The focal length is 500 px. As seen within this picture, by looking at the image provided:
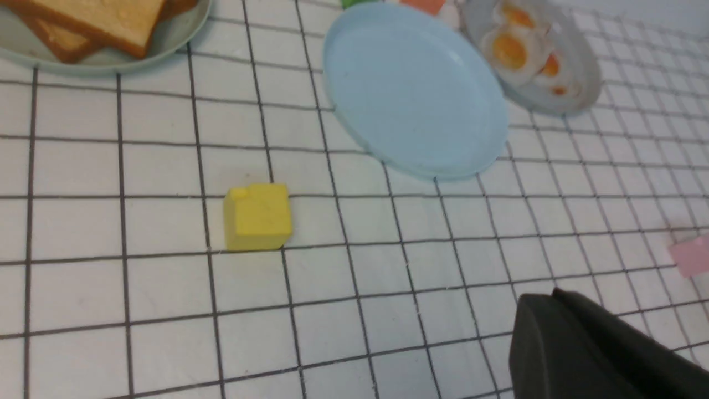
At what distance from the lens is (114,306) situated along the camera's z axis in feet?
0.916

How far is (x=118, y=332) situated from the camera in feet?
0.901

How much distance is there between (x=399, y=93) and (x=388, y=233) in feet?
0.455

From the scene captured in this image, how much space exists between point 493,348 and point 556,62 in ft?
1.170

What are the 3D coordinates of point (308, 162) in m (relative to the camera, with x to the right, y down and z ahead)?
(-0.037, -0.033, 0.377)

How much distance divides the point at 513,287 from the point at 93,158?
323 mm

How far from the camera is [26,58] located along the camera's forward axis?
0.298 m

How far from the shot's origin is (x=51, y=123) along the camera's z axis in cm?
30.7

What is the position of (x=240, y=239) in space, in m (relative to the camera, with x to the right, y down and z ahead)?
(-0.071, 0.021, 0.302)

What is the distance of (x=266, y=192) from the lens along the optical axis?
0.311m

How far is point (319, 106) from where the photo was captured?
404mm

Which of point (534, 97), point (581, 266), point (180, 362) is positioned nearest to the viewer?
point (180, 362)

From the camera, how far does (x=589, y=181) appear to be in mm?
520

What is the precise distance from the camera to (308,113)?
0.396 m

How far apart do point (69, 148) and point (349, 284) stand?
0.196 metres

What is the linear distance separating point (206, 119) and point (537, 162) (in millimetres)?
319

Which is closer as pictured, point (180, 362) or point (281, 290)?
point (180, 362)

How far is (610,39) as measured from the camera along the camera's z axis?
26.37 inches

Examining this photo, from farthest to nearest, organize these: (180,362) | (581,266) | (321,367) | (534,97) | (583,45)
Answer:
1. (583,45)
2. (534,97)
3. (581,266)
4. (321,367)
5. (180,362)

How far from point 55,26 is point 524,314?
33.5 centimetres

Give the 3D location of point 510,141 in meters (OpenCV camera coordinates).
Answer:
(0.151, -0.063, 0.493)

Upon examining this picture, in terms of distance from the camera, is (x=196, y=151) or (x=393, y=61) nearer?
(x=196, y=151)

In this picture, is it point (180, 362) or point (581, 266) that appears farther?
point (581, 266)
